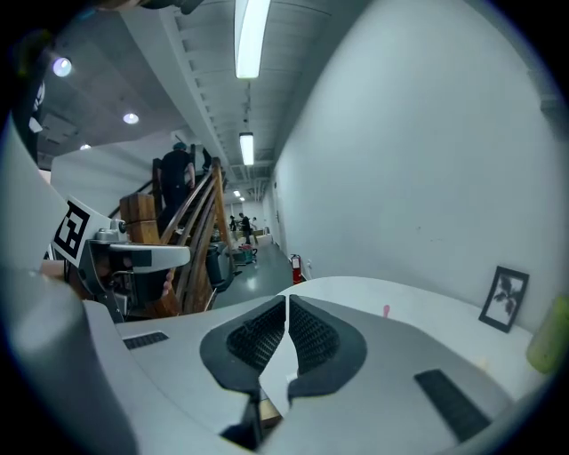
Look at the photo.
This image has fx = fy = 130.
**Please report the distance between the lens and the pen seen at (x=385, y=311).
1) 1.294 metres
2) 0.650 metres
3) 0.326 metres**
3) 0.326 metres

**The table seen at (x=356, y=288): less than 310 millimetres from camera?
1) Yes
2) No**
2) No

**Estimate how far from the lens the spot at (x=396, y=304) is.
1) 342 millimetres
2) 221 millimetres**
1) 342 millimetres

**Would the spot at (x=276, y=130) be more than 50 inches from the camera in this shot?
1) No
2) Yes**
2) Yes

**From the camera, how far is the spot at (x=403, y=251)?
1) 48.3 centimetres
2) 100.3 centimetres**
1) 48.3 centimetres

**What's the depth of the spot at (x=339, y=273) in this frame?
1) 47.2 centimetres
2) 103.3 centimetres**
2) 103.3 centimetres

